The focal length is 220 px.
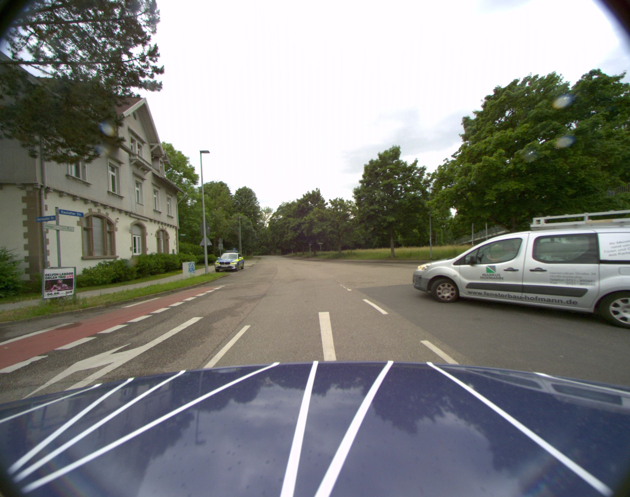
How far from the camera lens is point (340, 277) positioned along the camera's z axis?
40.1 ft

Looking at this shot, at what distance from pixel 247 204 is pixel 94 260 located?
50656 millimetres

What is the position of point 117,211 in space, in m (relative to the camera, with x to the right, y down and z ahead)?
(-13.59, -2.72, 15.15)

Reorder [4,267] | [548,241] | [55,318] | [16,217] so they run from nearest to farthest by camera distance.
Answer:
1. [548,241]
2. [55,318]
3. [4,267]
4. [16,217]

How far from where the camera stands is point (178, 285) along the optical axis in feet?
35.8

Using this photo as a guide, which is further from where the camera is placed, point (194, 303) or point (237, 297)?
point (237, 297)

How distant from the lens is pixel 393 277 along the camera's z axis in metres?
11.5

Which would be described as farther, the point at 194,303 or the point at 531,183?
the point at 531,183

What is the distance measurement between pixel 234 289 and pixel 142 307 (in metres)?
3.39

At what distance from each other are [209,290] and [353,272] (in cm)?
869

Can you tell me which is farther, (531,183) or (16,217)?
(531,183)

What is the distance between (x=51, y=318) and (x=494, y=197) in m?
21.7

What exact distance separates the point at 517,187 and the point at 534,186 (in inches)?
54.6

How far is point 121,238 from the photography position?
51.1 feet

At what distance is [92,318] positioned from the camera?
6.22m

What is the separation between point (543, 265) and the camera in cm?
423

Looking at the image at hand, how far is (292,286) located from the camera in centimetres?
1022

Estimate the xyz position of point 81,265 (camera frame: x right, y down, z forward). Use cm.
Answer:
(-1275, 79, 1203)

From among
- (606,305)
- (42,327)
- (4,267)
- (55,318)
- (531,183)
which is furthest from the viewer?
(531,183)

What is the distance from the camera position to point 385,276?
12053 mm

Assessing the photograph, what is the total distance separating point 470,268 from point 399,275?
7319 mm

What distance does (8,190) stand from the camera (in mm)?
9480

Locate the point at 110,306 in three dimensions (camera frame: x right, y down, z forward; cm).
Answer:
(-683, 184, 735)
